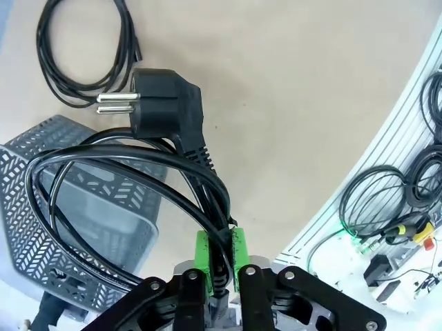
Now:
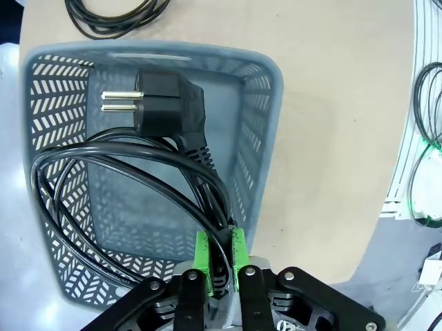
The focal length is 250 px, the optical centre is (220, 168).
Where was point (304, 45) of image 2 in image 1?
[227, 157]
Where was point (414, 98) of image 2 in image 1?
[347, 190]
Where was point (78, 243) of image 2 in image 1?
[28, 233]
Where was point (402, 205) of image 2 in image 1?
[301, 261]
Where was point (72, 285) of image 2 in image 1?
[20, 261]
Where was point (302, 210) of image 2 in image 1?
[190, 257]
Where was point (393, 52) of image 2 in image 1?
[316, 179]
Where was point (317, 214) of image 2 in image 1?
hidden
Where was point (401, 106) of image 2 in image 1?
[303, 218]
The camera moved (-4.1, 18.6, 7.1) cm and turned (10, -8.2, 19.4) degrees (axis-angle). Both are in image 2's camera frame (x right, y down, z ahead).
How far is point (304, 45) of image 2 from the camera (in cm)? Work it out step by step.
Same point in image 1: (227, 157)
Lens distortion: too large to triangulate
Estimated depth ~ 27.2 cm
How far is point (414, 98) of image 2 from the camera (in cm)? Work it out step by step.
Same point in image 1: (347, 190)
Lens distortion: too large to triangulate
Estimated depth ~ 43.0 cm
